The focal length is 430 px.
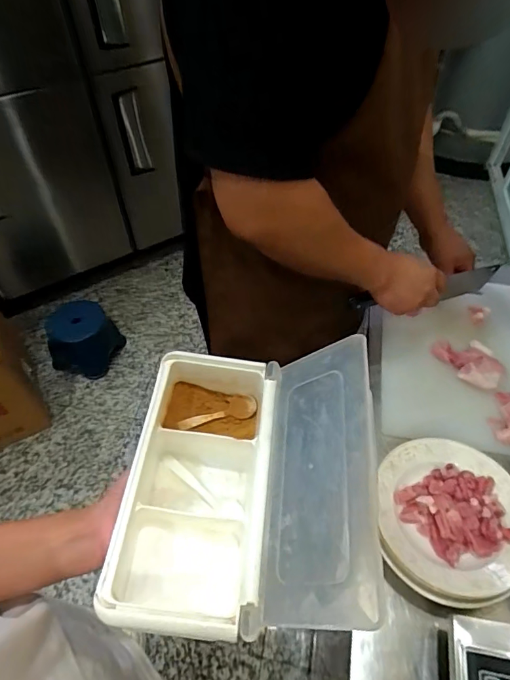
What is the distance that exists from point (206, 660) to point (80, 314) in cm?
131.4

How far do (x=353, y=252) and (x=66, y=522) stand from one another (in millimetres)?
439

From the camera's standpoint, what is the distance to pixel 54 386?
5.795ft

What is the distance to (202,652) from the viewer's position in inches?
46.22

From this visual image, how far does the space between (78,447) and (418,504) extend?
1350mm

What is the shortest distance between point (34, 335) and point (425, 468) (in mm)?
1819

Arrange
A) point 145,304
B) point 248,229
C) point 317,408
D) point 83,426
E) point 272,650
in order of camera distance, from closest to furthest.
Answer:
1. point 317,408
2. point 248,229
3. point 272,650
4. point 83,426
5. point 145,304

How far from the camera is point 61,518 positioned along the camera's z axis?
0.393 meters

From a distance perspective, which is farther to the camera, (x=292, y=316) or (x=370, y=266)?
(x=292, y=316)

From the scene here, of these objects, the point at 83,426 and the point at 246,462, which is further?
the point at 83,426

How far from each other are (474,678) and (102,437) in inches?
55.82

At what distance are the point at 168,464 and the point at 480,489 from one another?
1.401 ft

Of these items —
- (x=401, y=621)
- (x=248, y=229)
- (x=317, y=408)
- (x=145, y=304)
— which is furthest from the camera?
(x=145, y=304)

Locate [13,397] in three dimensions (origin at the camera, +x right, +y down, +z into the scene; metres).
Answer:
(-0.820, 0.195, 1.471)

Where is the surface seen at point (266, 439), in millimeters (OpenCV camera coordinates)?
(11, 92, 400)

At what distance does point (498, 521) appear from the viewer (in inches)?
22.09

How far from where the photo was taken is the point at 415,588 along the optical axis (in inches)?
20.98

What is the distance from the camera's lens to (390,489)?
1.942 ft

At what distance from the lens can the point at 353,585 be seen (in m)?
0.276

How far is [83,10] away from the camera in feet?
6.347

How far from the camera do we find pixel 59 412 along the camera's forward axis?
1.718 metres

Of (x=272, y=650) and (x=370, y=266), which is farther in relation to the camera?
(x=272, y=650)

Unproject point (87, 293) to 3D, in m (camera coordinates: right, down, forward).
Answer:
(-0.832, -0.233, 2.154)
